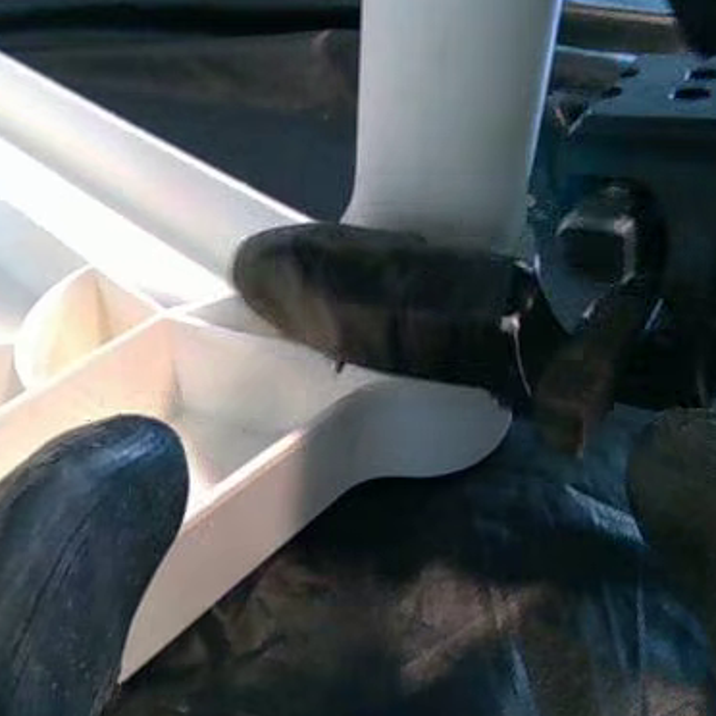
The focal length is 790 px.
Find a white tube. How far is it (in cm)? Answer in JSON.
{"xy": [462, 4], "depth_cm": 13.1}
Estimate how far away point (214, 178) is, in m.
0.21
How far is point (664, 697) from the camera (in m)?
0.15
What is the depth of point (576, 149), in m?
0.13
